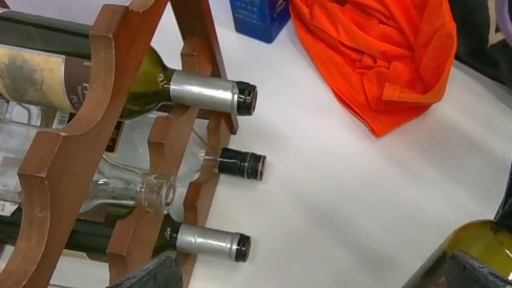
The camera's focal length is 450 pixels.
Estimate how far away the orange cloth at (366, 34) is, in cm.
56.0
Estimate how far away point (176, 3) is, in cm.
38.2
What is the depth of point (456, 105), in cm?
56.8
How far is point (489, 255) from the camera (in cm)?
33.0
